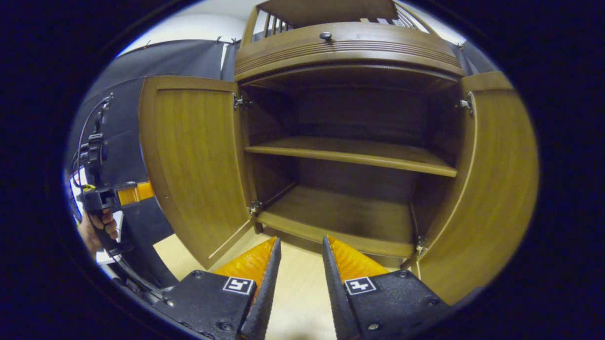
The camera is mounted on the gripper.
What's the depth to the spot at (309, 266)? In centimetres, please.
Roughly 40.3 centimeters.
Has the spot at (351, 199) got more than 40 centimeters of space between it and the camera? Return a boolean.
True
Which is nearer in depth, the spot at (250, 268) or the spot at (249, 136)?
The spot at (250, 268).
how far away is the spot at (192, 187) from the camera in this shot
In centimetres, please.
Roughly 29.7 centimeters.
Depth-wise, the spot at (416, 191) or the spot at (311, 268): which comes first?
The spot at (311, 268).
